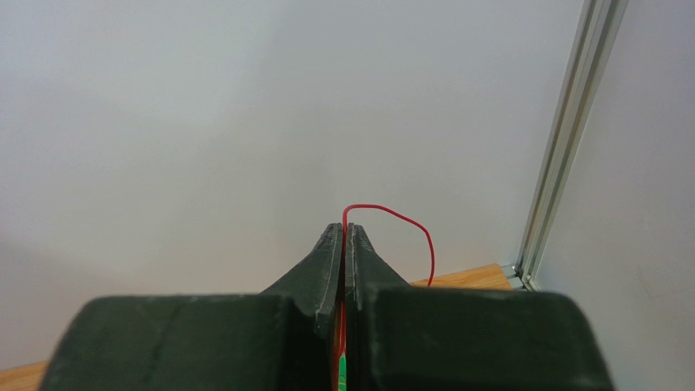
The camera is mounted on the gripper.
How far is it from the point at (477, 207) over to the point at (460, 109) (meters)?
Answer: 0.207 m
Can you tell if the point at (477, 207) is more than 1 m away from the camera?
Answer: no
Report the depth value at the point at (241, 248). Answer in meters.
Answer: 0.604 m
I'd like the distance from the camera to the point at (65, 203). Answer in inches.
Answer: 19.5 in
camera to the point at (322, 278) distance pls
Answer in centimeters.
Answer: 8.9 cm
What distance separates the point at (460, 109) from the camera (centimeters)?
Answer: 48.4 cm
